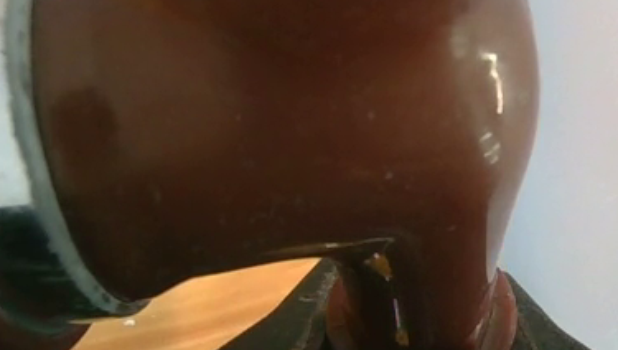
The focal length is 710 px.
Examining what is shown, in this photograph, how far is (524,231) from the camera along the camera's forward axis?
0.82m

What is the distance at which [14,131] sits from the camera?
68mm

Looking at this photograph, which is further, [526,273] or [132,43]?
[526,273]

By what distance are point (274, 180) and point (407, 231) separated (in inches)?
0.64

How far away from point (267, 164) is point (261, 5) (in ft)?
0.05

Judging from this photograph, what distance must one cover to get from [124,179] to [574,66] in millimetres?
792

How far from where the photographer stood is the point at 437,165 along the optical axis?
69mm

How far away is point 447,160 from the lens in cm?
6.9

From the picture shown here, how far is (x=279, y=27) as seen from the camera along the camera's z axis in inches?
2.52

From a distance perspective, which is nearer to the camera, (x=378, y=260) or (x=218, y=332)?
(x=378, y=260)

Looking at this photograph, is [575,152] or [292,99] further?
[575,152]

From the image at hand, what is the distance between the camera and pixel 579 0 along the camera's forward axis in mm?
779

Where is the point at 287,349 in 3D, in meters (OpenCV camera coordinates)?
(-0.003, 0.023, 0.096)

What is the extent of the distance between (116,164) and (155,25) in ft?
0.04

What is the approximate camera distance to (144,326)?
40.3cm

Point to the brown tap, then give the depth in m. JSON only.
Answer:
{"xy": [340, 101], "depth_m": 0.067}

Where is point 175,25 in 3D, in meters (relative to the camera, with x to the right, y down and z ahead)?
(-0.012, -0.014, 0.068)

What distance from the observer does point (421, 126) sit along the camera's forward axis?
0.220 feet
